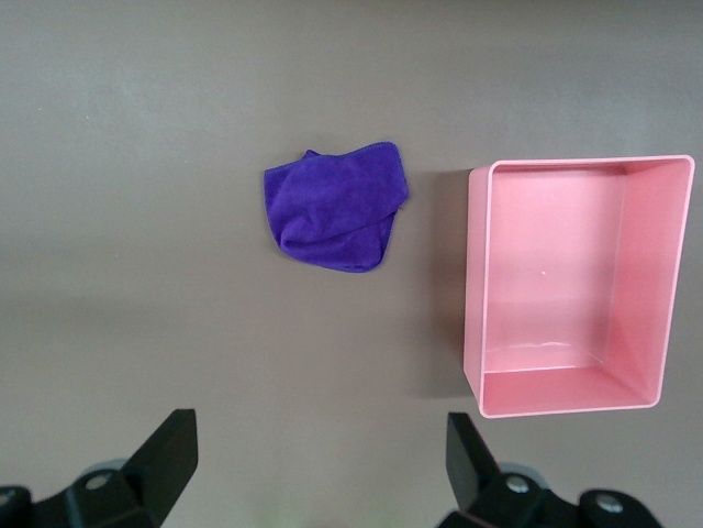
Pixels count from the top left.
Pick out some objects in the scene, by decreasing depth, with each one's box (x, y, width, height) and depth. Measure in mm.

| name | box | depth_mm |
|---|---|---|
| pink plastic bin | [465, 156, 229, 261] | 603 |
| purple cloth | [265, 142, 144, 131] | 549 |

